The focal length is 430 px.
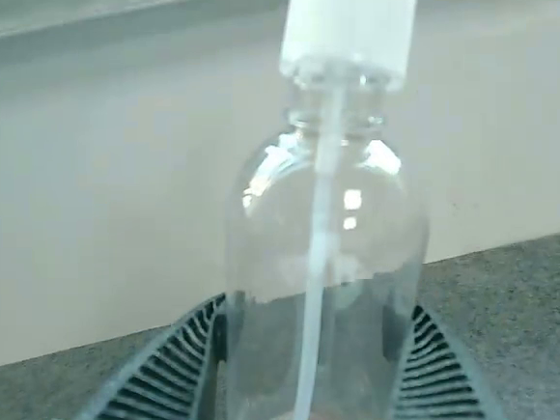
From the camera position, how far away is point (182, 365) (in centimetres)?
9.2

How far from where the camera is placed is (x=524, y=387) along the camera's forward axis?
0.895 feet

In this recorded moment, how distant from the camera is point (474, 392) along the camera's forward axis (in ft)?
0.267

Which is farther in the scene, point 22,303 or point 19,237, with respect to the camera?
point 22,303

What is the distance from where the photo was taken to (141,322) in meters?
0.373

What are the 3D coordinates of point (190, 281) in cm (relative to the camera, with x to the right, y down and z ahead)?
(-7.2, 5.8, 35.4)

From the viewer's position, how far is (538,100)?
0.299 meters

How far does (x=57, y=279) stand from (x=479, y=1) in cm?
34.5

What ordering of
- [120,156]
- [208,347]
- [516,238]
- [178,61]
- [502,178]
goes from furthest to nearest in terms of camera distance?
[516,238]
[502,178]
[120,156]
[178,61]
[208,347]

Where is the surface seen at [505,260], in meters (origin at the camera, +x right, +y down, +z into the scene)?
(0.189, 0.042, 0.361)

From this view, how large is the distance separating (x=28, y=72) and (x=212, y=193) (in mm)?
129

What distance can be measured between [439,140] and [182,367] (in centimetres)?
26.8

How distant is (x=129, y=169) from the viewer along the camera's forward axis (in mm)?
292

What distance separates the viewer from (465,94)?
29.0cm

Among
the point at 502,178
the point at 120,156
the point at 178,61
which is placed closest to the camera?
the point at 178,61

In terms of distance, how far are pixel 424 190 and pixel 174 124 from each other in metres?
0.190

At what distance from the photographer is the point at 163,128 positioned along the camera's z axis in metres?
0.279

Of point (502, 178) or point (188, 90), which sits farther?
point (502, 178)

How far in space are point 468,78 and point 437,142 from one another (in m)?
0.046

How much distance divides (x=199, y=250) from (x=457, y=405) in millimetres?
275

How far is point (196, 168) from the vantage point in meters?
0.298

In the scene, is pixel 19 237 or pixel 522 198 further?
pixel 522 198

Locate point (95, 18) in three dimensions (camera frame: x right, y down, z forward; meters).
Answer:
(-0.097, -0.100, 0.233)
